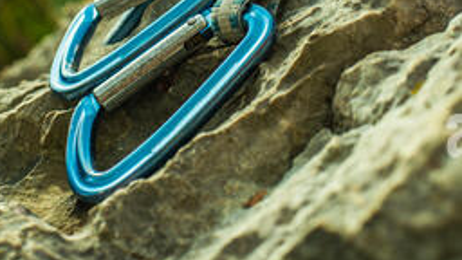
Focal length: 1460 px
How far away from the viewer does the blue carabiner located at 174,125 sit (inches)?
Roughly 21.1 inches.
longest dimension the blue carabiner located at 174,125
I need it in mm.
Roughly 93 millimeters.
